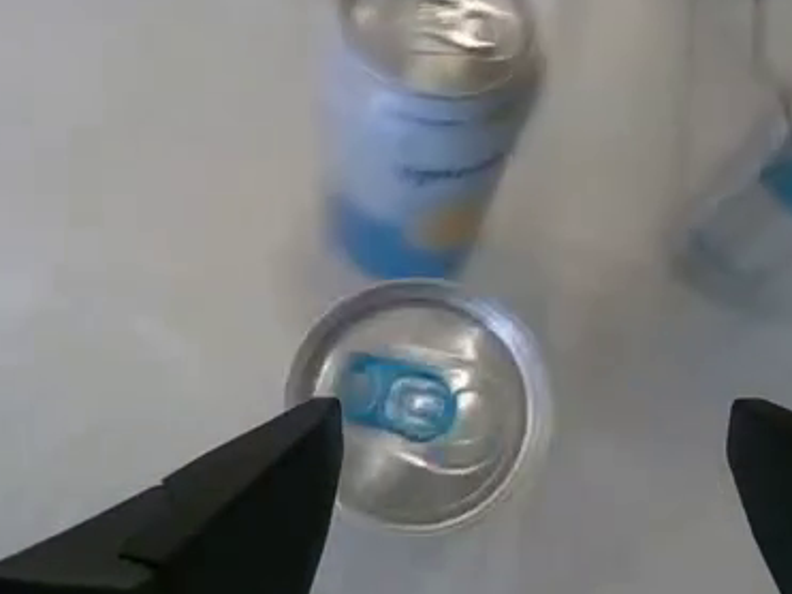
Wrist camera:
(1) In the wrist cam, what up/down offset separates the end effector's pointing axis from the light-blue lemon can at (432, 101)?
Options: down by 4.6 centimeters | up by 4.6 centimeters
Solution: up by 4.6 centimeters
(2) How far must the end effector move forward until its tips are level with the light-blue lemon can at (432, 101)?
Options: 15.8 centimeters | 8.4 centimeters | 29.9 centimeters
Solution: 8.4 centimeters
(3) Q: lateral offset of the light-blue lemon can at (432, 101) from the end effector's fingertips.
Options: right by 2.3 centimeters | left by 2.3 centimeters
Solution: left by 2.3 centimeters
